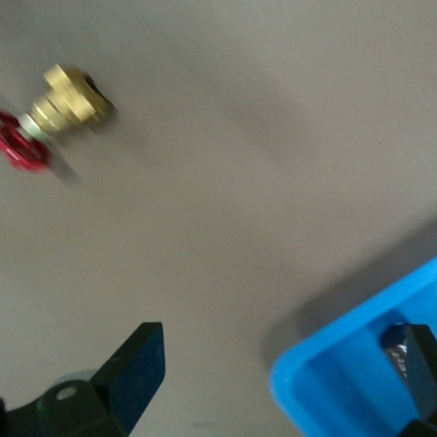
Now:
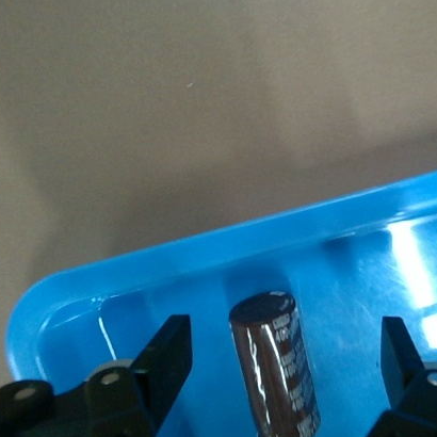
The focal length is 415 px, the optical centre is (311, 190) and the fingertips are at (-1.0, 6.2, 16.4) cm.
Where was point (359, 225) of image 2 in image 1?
[435, 276]
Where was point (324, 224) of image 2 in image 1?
[417, 281]
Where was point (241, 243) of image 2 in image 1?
[376, 310]
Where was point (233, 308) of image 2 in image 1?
[378, 339]
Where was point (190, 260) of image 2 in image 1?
[352, 324]
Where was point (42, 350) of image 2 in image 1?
[291, 392]
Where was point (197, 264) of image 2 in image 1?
[356, 325]
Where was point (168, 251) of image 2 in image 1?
[339, 322]
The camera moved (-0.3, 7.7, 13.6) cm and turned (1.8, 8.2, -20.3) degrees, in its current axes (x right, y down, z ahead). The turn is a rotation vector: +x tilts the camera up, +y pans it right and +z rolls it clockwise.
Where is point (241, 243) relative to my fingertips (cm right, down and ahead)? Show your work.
Match in image 1: (376, 310)
Lens distortion: small
Without the rotation = (376, 310) rotated by (-1.8, -8.2, 20.3) degrees = (270, 328)
Shift in y = 328 - 243 = 85 px
Pixels from centre = 328 - 190 = 138 px
Depth = (focal length * move down - pixels from centre * move ahead) / shift = (415 * 7.7 - 138 * 13.6) / 85 = (3195.5 - 1876.8) / 85 = 1318.7 / 85 = 15.5 cm
Right of the camera = (x - centre x) * depth / focal length = (241 - 311) * 15.5 / 415 = -2.6 cm
Down from the camera = (y - centre y) * depth / focal length = (243 - 190) * 15.5 / 415 = 2.0 cm
Offset = (right, down, depth) - fingertips = (-2.6, 2.0, 15.5) - (-1.0, 6.2, 16.4) = (-1.6, -4.2, -0.9) cm
Between the fingers? no
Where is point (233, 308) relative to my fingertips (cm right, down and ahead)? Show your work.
Match in image 1: (378, 339)
Lens distortion: small
Without the rotation = (378, 339) rotated by (-1.8, -8.2, 20.3) degrees = (261, 357)
Shift in y = 357 - 308 = 49 px
Pixels from centre = 357 - 190 = 167 px
Depth = (focal length * move down - pixels from centre * move ahead) / shift = (415 * 7.7 - 167 * 13.6) / 49 = (3195.5 - 2271.2) / 49 = 924.3 / 49 = 18.9 cm
Right of the camera = (x - centre x) * depth / focal length = (233 - 311) * 18.9 / 415 = -3.6 cm
Down from the camera = (y - centre y) * depth / focal length = (308 - 190) * 18.9 / 415 = 5.4 cm
Offset = (right, down, depth) - fingertips = (-3.6, 5.4, 18.9) - (-1.0, 6.2, 16.4) = (-2.6, -0.8, 2.5) cm
Between the fingers? no
